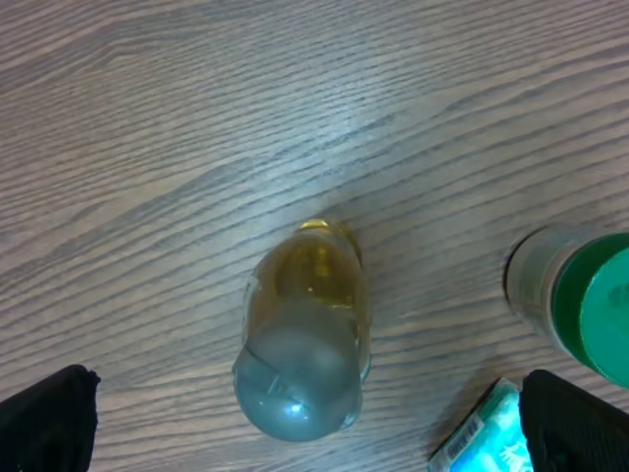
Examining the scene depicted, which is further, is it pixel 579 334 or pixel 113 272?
pixel 113 272

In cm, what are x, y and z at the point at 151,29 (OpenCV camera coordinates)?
(-9.9, -12.5, 25.6)

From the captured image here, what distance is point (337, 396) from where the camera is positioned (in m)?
0.099

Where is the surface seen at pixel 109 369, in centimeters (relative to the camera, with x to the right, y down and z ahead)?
(-13.4, 8.7, 27.7)

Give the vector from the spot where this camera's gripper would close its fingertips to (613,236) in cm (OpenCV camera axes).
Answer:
(13.3, -3.4, 9.2)

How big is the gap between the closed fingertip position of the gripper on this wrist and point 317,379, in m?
0.002

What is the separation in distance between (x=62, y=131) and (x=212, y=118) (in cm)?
9.7

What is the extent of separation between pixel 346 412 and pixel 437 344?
176 millimetres

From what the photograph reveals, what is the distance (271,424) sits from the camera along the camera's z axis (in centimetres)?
9.8

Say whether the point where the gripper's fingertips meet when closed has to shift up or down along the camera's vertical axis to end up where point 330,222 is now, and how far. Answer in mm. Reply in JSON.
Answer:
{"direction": "up", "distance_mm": 43}

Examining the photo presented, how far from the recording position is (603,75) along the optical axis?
9.51 inches

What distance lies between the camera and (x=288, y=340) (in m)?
0.100

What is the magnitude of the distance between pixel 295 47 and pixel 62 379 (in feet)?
0.730

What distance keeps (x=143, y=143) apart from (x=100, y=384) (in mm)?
159

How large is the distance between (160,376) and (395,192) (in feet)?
0.624

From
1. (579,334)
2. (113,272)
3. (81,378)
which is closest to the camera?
(81,378)

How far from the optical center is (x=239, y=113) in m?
0.257

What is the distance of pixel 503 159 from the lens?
0.249 m

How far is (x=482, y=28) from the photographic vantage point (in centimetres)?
24.4

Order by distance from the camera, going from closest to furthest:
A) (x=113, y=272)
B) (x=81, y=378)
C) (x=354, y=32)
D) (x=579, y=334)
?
(x=81, y=378), (x=579, y=334), (x=354, y=32), (x=113, y=272)

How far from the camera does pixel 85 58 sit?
10.24 inches

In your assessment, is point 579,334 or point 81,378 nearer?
point 81,378

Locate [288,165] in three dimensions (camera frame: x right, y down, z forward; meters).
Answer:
(-0.015, -0.042, 0.258)

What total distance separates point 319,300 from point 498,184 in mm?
177

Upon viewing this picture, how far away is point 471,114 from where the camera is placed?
248 millimetres

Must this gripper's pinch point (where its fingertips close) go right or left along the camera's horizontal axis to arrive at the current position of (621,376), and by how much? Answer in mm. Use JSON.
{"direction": "right", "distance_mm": 127}
